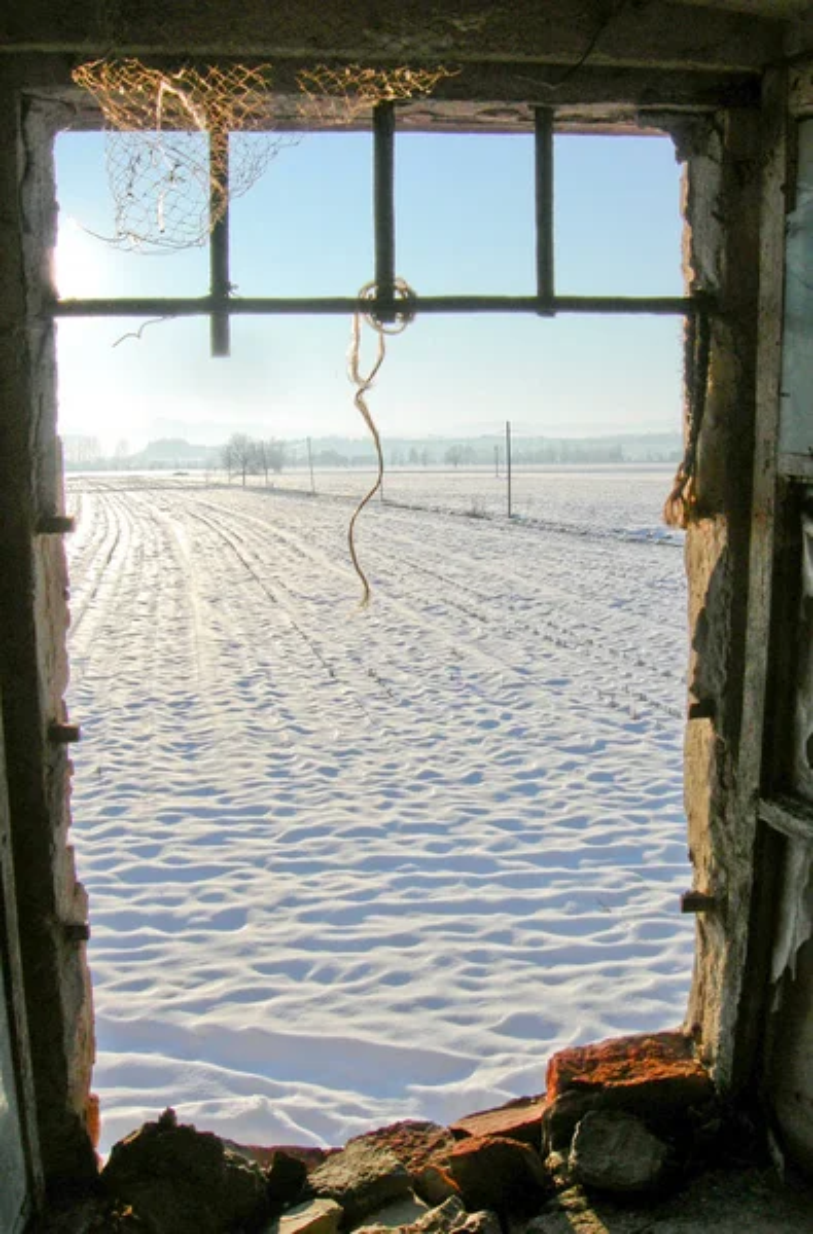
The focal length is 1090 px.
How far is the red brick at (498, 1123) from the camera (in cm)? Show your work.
Edges: (450, 1125), (540, 1135)
Actual size ≈ 24.3 cm
Size in the image = √((540 − 450)² + (1135 − 1125)²) = 91 px
Depth = focal length × actual size ÷ size in the image = 1090 × 24.3 ÷ 91 = 291.1 cm
